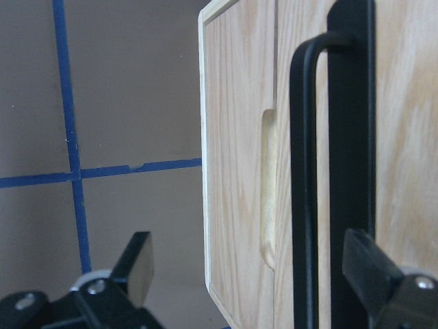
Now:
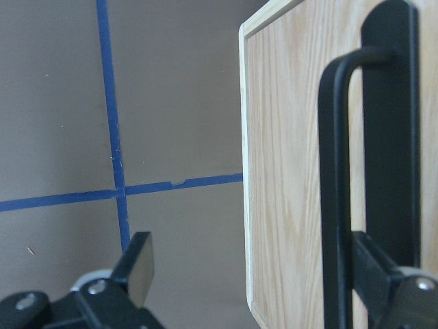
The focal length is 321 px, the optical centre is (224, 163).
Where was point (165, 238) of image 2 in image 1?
[123, 221]
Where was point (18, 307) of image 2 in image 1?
on the gripper
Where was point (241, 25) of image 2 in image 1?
[201, 10]
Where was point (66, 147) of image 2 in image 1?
[17, 128]
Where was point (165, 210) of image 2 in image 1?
[123, 193]
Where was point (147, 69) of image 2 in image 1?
[104, 51]
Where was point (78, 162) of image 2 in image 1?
[30, 144]
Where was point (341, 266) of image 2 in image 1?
moved
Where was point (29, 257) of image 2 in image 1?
out of view
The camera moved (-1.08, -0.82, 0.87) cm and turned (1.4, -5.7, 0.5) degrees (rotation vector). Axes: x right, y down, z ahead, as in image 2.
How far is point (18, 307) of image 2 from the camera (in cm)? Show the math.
Same point in image 1: it moves with the camera, so can't triangulate
Depth ≈ 9.0 cm
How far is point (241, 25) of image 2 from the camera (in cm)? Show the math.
Same point in image 1: (201, 10)
Lens distortion: small
With the camera's turn undone = (201, 10) rotated by (-1.4, 5.7, -0.5) degrees = (232, 20)
Disparity in x = 232 - 241 = -9 px, too small to triangulate
Depth ≈ 34.3 cm
